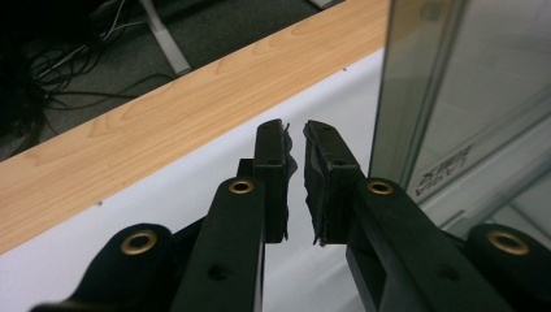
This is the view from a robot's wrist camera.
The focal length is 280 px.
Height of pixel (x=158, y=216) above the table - 0.0 in
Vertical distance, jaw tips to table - 2.8 in
